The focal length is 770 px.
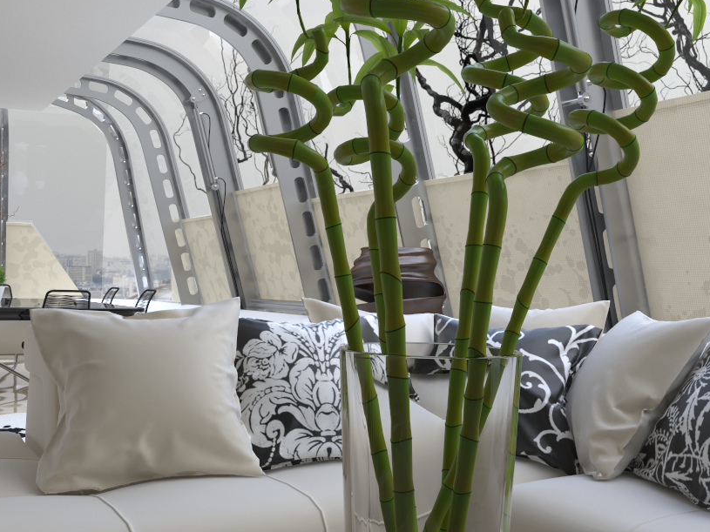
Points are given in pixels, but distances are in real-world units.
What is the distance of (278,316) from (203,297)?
2469 mm

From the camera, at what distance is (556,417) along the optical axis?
2.37 meters

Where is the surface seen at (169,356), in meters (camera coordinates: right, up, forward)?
(-0.51, -0.25, 2.11)

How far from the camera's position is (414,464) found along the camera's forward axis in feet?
2.51

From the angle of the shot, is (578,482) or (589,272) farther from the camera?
(589,272)

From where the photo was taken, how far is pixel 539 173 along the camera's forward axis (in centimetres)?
439

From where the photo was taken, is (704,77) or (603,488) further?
(704,77)

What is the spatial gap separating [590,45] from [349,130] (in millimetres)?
2439

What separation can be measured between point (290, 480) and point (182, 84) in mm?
6097

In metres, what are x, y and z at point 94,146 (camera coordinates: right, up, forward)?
(-3.45, 1.58, 10.22)

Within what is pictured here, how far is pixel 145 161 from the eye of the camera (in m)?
9.87

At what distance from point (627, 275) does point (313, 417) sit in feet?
7.68

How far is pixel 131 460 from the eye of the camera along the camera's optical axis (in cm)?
200

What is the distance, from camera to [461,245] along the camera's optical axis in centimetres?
511

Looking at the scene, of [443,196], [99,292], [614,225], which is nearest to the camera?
[614,225]

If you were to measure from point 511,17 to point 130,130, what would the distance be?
31.9ft

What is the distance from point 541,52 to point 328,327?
1.82 m

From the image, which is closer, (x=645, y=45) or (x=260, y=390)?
(x=260, y=390)

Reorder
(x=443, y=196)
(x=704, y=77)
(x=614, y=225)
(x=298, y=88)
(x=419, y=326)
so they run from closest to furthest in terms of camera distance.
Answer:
(x=298, y=88)
(x=419, y=326)
(x=704, y=77)
(x=614, y=225)
(x=443, y=196)

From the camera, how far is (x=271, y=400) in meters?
2.24

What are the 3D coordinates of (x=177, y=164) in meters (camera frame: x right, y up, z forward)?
(-2.07, 1.19, 9.00)

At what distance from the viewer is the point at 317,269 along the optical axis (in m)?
6.72

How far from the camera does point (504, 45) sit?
4452mm
